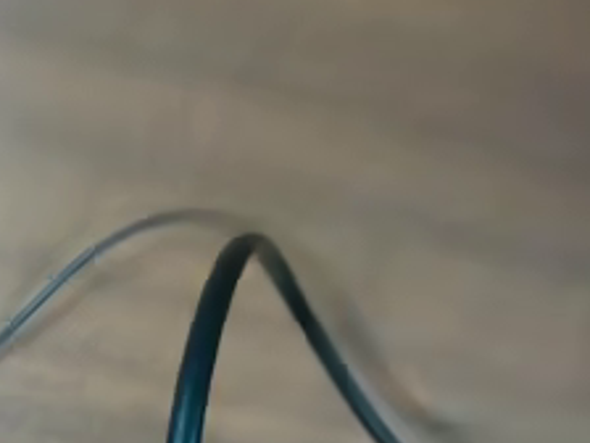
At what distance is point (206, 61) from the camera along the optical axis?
384 millimetres

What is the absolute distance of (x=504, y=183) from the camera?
0.403m

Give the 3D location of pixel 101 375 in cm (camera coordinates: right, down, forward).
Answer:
(-8.1, 6.4, 34.7)

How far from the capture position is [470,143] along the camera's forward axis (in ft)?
1.324

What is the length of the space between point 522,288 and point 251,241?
125 millimetres

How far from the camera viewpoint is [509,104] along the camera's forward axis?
0.412 meters

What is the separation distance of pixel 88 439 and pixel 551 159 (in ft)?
0.794

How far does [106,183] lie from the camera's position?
1.193 feet

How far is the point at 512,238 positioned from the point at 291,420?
0.129 metres

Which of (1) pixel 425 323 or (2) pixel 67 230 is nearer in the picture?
(2) pixel 67 230

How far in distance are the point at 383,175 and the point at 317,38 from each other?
0.069 metres

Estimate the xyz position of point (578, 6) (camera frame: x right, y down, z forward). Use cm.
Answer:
(13.1, -10.1, 42.9)

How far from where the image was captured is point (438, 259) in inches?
15.34

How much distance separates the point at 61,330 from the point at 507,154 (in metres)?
0.215

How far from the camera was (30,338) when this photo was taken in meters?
0.344

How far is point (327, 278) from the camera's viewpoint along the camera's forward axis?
1.237 ft

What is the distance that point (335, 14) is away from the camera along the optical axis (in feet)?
1.317

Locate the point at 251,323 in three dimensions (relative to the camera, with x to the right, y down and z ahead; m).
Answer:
(-0.020, 0.043, 0.366)
